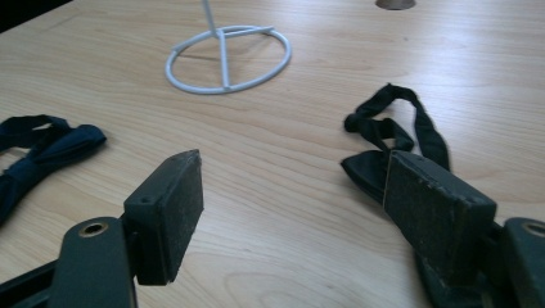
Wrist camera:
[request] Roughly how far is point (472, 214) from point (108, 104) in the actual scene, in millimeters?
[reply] Looks like 297 mm.
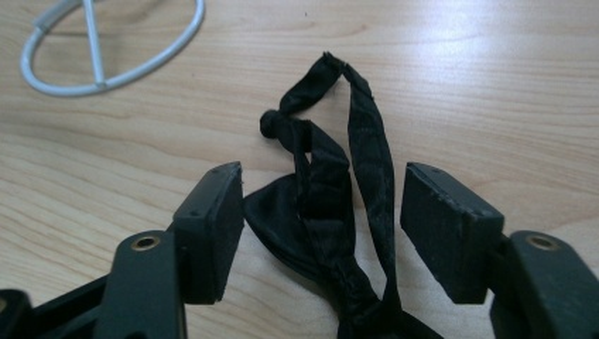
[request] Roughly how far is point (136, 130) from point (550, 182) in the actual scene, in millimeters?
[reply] Looks like 200 mm.
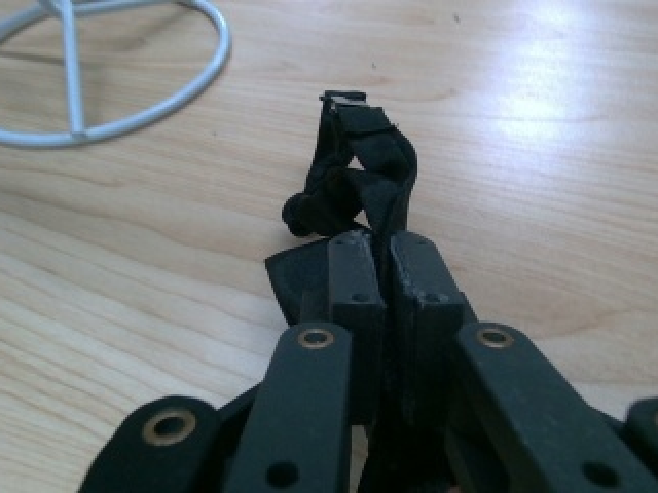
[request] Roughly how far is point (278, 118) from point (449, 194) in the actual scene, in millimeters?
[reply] Looks like 83 mm.
